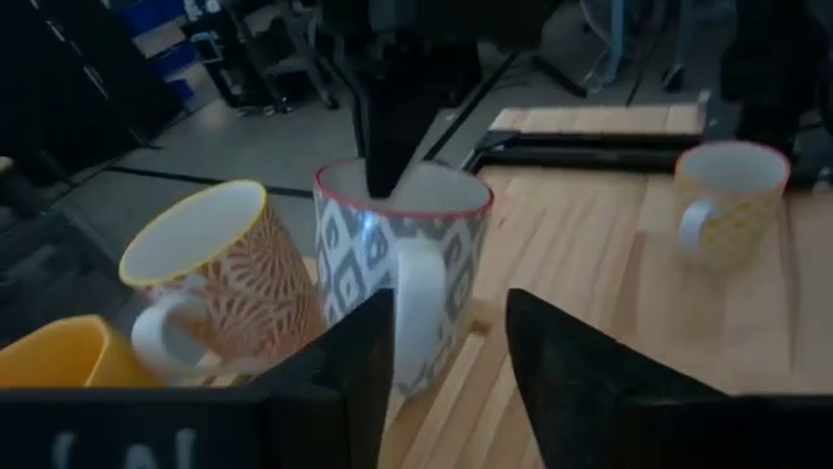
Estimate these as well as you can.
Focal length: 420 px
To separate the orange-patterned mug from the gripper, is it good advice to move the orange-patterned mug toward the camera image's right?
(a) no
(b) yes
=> a
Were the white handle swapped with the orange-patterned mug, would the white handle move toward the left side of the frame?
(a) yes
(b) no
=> a
